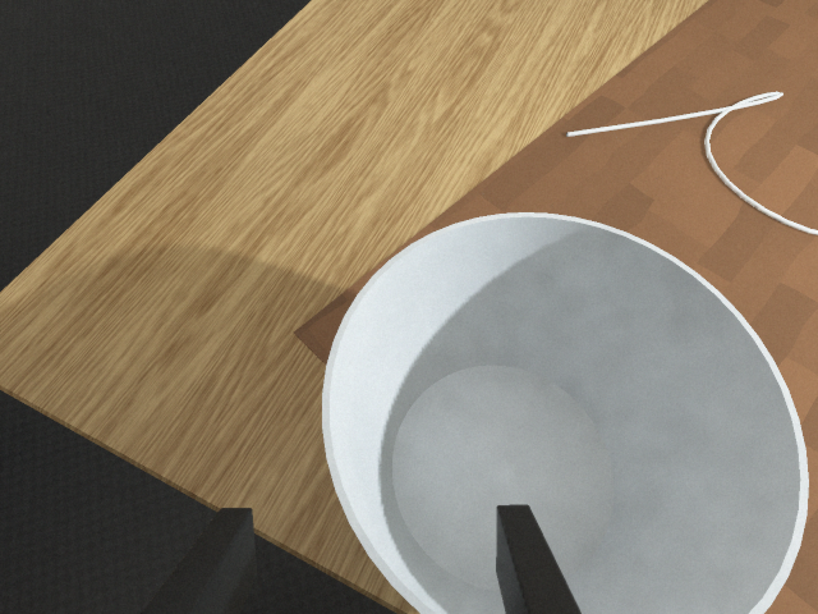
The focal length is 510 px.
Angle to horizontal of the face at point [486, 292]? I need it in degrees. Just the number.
79

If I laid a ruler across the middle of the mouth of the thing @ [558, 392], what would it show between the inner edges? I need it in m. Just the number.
0.148

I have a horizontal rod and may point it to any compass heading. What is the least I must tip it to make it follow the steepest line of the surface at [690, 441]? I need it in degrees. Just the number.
79

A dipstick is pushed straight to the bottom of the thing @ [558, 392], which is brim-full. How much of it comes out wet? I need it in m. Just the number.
0.101

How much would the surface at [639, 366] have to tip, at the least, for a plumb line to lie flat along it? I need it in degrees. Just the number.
12

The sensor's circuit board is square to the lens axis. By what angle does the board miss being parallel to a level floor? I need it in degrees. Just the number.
31

